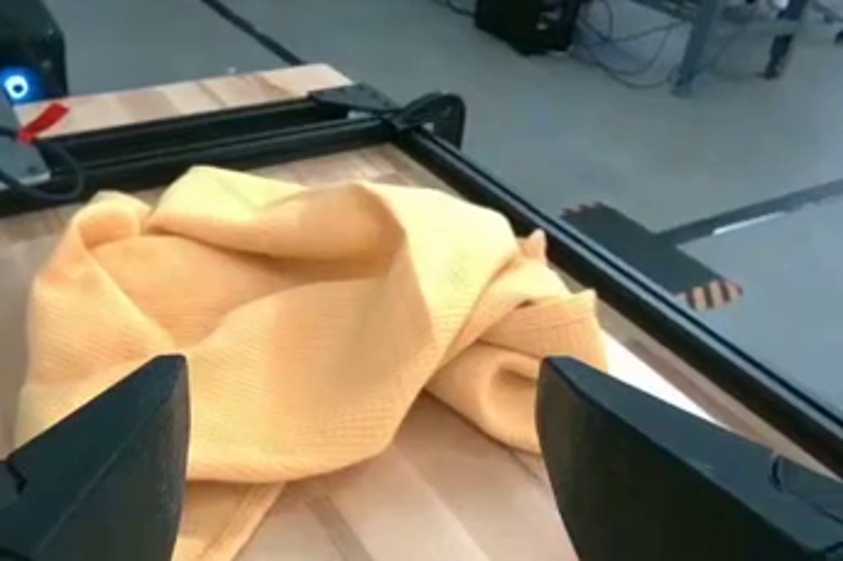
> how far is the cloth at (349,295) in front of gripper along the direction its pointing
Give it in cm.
For the fingertips to be even with the cloth at (349,295), the arm must advance 29.2 centimetres.
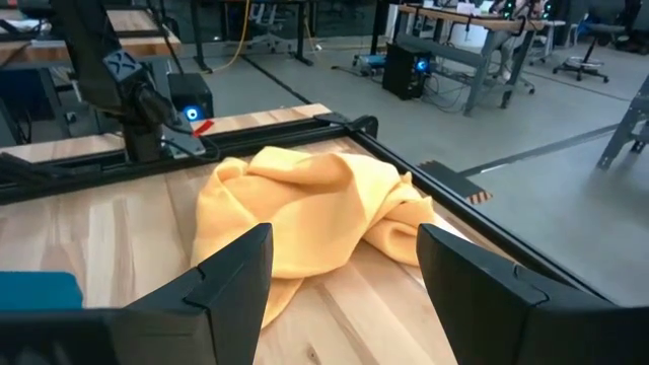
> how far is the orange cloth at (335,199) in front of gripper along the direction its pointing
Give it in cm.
For the fingertips to be even with the orange cloth at (335,199), the arm must advance 28.7 centimetres.
